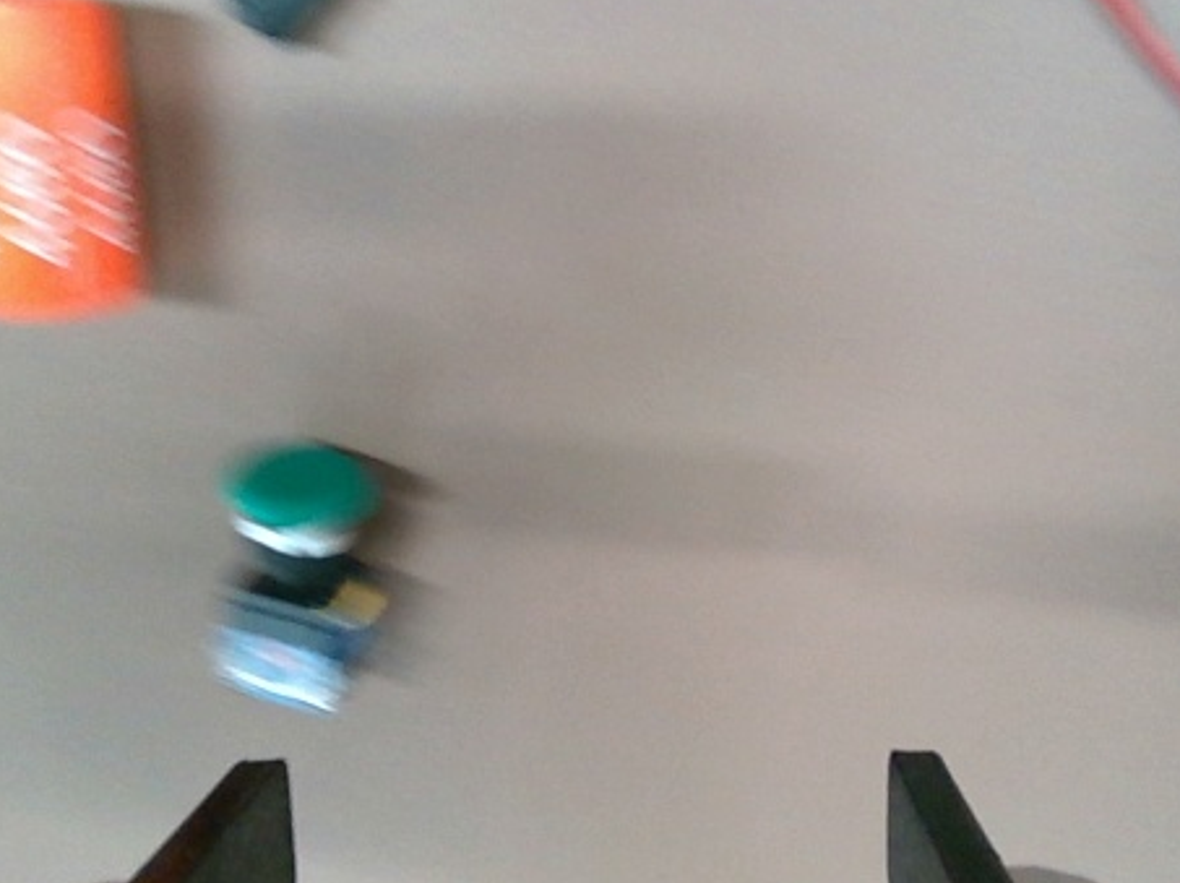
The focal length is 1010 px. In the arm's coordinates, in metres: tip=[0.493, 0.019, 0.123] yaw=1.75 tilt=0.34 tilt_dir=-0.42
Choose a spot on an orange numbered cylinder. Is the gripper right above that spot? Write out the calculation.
Orange numbered cylinder: pixel (11, 79)
Where the gripper would land: (713, 448)
Error right in the picture ~ -0.169 m
Error up in the picture ~ 0.105 m
Picture right, in the arm's axes = (cos(yaw), sin(yaw)) = (cos(1.75), sin(1.75)) = (-0.178, 0.984)
Picture up, in the arm's axes = (-sin(yaw), cos(yaw)) = (-0.984, -0.178)
Move = error right * picture right + error up * picture up = -0.169 * (-0.178, 0.984) + 0.105 * (-0.984, -0.178) = (-0.073, -0.185) m
Target = tip + move = (0.493, 0.019) + (-0.073, -0.185) = (0.420, -0.166) m
Distance to move = sqrt((-0.073)**2 + (-0.185)**2) = 0.199 m
Lined up (within 0.02 m)? 0.199 >= 0.02, so no
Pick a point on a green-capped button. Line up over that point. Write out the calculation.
Green-capped button: pixel (282, 488)
Where the gripper would land: (713, 448)
Error right in the picture ~ -0.119 m
Error up in the picture ~ -0.008 m
Picture right, in the arm's axes = (cos(yaw), sin(yaw)) = (cos(1.75), sin(1.75)) = (-0.178, 0.984)
Picture up, in the arm's axes = (-sin(yaw), cos(yaw)) = (-0.984, -0.178)
Move = error right * picture right + error up * picture up = -0.119 * (-0.178, 0.984) + (-0.008) * (-0.984, -0.178) = (0.029, -0.116) m
Target = tip + move = (0.493, 0.019) + (0.029, -0.116) = (0.522, -0.097) m
Distance to move = sqrt(0.029**2 + (-0.116)**2) = 0.120 m
Lined up before moving (within 0.02 m)? 0.120 >= 0.02, so no
